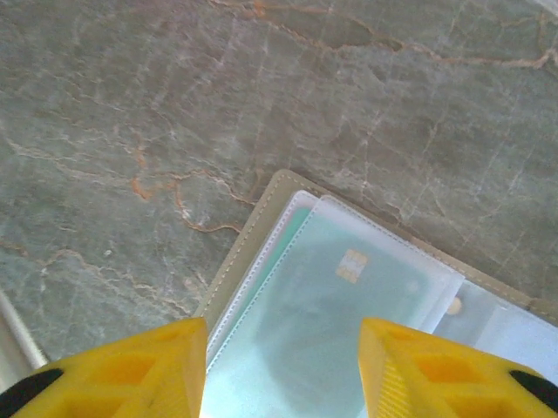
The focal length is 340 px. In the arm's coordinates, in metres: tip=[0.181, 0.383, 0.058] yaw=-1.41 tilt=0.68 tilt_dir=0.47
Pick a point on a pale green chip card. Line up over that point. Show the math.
Pale green chip card: pixel (349, 287)
Spot straight below the gripper: (304, 318)
Offset right in the picture ≈ 0.016 m
Offset up in the picture ≈ 0.011 m
Picture right, in the arm's axes = (cos(yaw), sin(yaw)) = (cos(-1.41), sin(-1.41)) = (0.160, -0.987)
Picture up, in the arm's axes = (-sin(yaw), cos(yaw)) = (0.987, 0.160)
Move = offset right × picture right + offset up × picture up = 0.016 × (0.160, -0.987) + 0.011 × (0.987, 0.160) = (0.013, -0.014) m
New position = tip + move = (0.181, 0.383) + (0.013, -0.014) = (0.194, 0.369) m
Length of the move = √(0.013² + (-0.014)²) = 0.019 m
Lined up before the move (within 0.02 m)? 0.019 < 0.02, so yes
